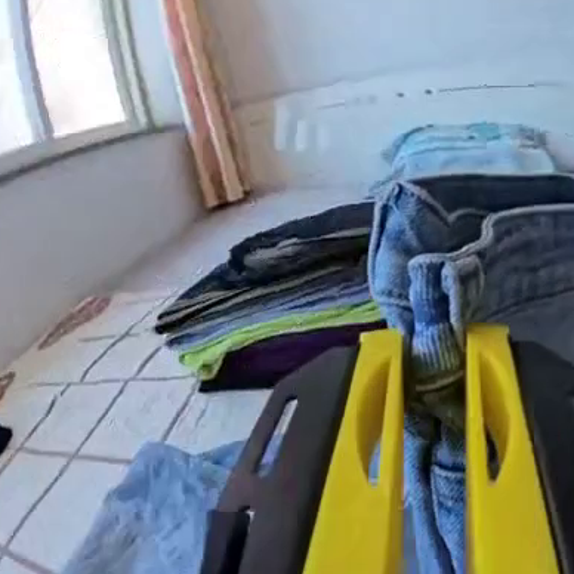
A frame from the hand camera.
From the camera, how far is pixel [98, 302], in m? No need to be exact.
Its depth is about 1.40 meters.
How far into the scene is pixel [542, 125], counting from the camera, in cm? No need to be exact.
185 centimeters from the camera.
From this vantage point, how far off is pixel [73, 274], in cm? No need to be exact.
It's about 147 centimeters away.
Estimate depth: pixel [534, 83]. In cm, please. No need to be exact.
It's about 182 centimeters away.
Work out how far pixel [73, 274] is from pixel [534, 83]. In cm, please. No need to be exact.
My estimate is 223 centimeters.
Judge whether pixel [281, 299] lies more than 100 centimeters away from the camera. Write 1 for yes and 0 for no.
0
